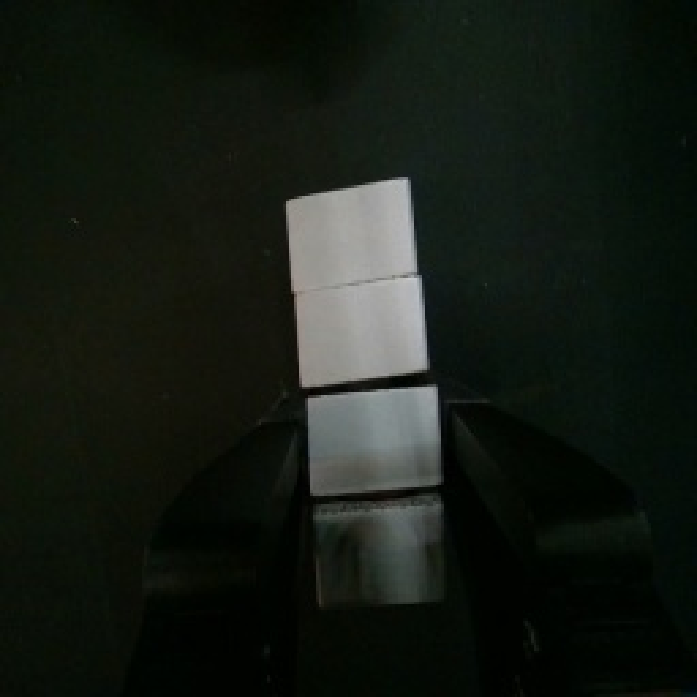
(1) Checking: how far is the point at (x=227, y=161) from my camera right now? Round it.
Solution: It's 14 cm away.
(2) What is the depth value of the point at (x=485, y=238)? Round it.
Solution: Roughly 14 cm.
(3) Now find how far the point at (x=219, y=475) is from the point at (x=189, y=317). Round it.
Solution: I get 7 cm.
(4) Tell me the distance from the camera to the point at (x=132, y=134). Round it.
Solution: It's about 15 cm away.
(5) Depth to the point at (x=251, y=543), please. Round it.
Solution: 7 cm or so.
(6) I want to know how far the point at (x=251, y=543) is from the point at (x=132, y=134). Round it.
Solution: Somewhere around 13 cm.
